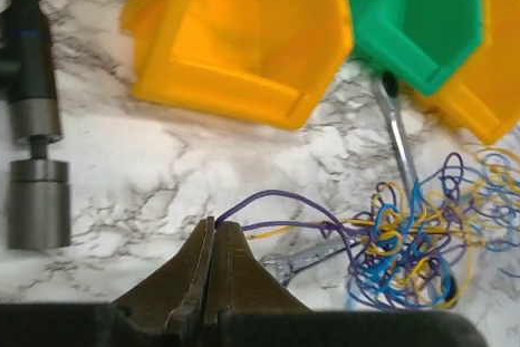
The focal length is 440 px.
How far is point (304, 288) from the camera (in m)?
0.311
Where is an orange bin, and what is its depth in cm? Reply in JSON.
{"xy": [237, 15], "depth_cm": 32.0}
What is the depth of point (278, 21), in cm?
31.4
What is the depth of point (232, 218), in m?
0.287
